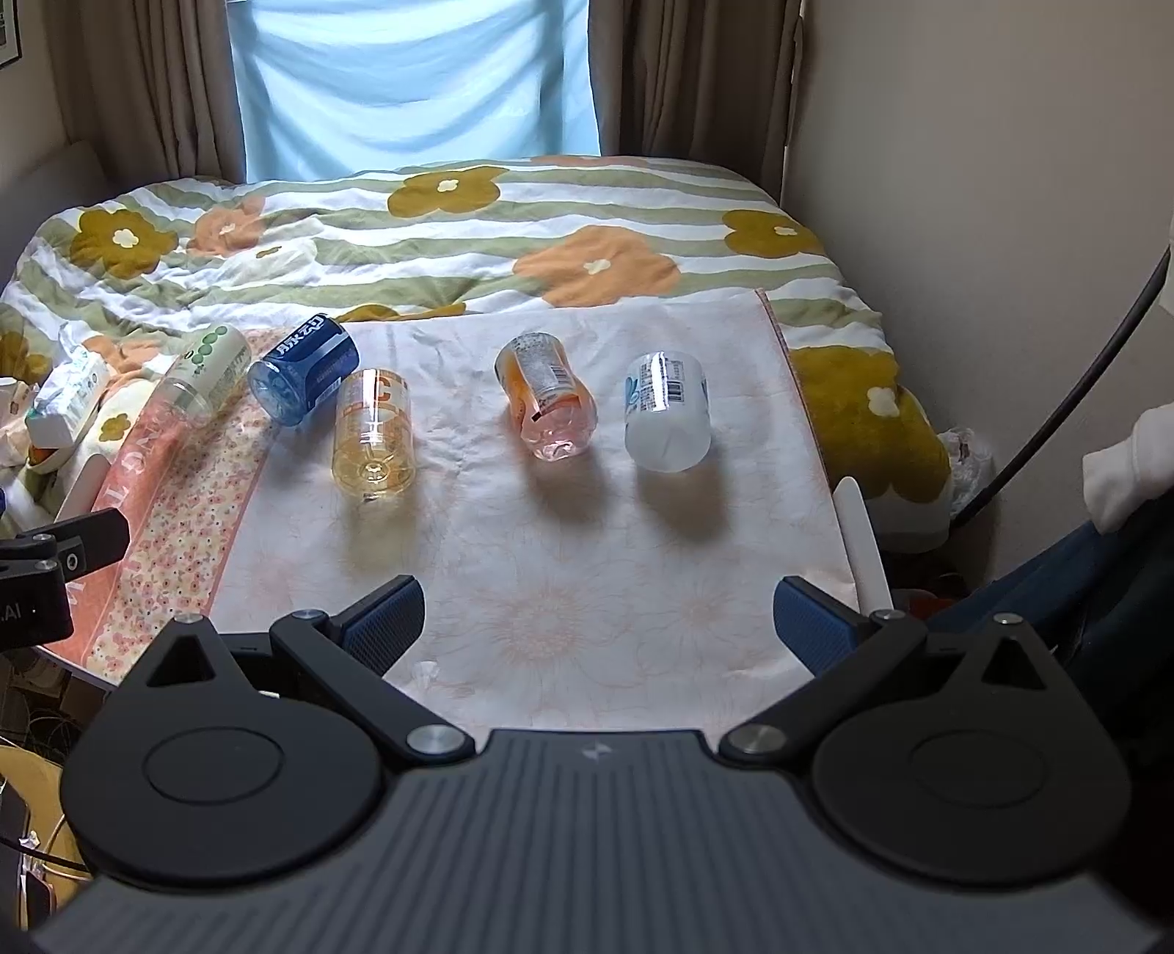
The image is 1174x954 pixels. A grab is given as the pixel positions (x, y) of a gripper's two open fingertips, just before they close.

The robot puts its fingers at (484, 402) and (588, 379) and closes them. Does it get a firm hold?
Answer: Yes

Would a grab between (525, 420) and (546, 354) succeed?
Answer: No

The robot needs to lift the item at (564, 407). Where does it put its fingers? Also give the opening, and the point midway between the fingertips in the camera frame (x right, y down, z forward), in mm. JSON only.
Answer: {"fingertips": [[500, 425], [576, 365]], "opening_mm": 85, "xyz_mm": [-41, -43, 407]}

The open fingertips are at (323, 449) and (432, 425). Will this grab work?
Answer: Yes

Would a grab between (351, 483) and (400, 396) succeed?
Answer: No

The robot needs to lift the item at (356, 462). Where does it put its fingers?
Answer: [[329, 442], [426, 423]]

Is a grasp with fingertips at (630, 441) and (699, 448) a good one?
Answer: No

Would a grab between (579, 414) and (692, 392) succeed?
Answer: No

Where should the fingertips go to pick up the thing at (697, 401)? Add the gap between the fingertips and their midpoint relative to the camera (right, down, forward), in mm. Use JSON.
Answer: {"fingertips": [[611, 407], [717, 415]], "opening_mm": 78, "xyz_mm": [51, -29, 397]}

